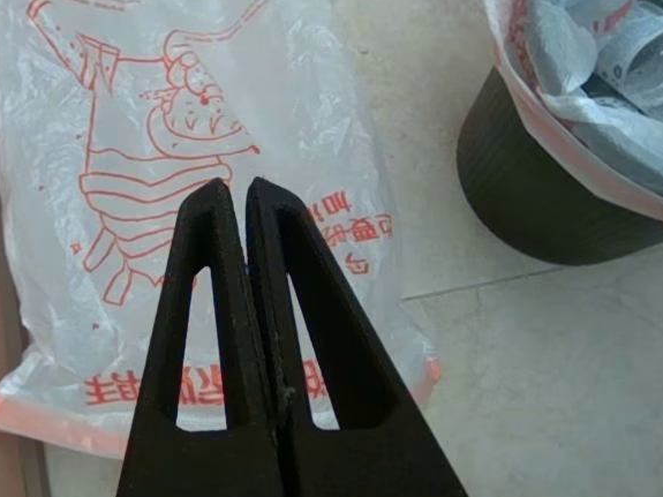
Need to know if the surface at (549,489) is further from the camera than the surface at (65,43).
Yes
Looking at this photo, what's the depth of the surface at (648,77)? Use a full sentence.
From the lens, the surface at (648,77) is about 58.1 centimeters away.
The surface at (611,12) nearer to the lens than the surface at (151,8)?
Yes
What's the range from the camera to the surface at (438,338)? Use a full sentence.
The camera sees the surface at (438,338) at a depth of 73.8 centimeters.
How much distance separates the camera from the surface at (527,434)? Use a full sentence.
As far as I can tell, the surface at (527,434) is 72.5 centimeters from the camera.
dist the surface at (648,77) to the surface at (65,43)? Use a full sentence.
The surface at (648,77) and the surface at (65,43) are 42.4 centimeters apart.
